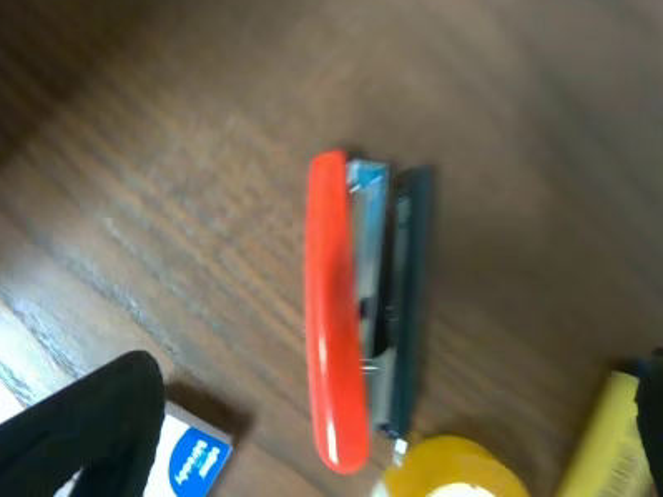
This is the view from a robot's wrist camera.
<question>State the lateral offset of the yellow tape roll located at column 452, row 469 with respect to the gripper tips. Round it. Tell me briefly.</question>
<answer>2 cm right, approximately.</answer>
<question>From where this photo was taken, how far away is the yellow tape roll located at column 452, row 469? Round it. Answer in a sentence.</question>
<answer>I'd say 18 cm.</answer>
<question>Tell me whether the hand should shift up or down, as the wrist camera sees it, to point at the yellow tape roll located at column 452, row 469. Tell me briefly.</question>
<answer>Down from the camera's view.</answer>
